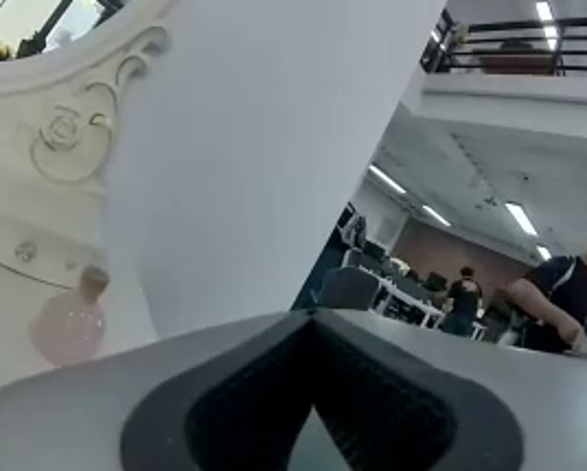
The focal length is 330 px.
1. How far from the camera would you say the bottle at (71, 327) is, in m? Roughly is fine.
0.34 meters.
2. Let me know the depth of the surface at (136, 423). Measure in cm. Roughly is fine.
6 centimeters.
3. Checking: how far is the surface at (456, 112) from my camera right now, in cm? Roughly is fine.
275 centimeters.
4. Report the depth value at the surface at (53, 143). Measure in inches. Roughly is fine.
17 inches.
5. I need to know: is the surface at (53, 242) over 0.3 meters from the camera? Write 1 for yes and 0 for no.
1
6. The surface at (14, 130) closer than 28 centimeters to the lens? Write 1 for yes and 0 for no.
0
